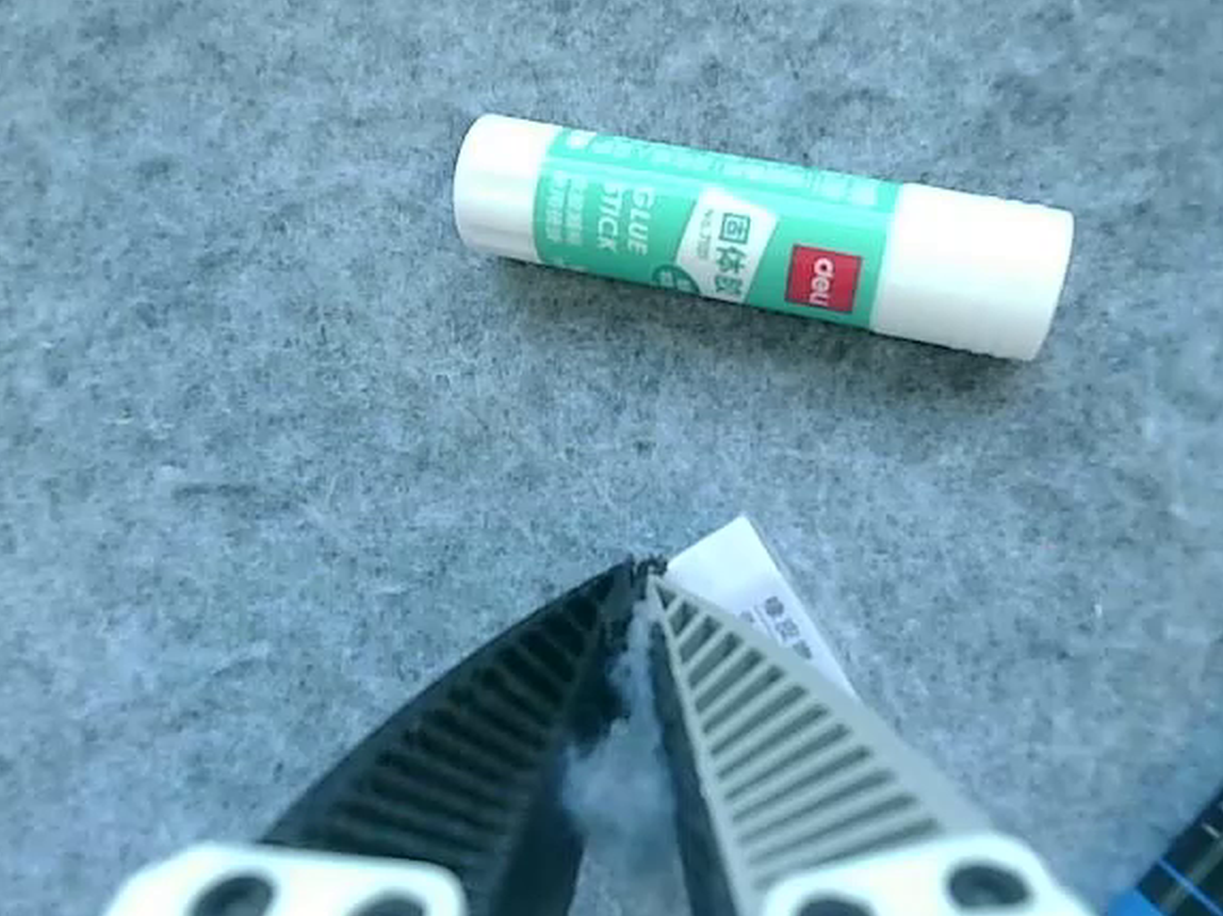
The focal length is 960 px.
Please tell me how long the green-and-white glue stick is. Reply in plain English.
Around 83 millimeters long.
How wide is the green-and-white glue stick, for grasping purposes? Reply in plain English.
The green-and-white glue stick: about 19 millimeters.
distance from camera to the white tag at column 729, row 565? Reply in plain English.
Approximately 139 millimeters.
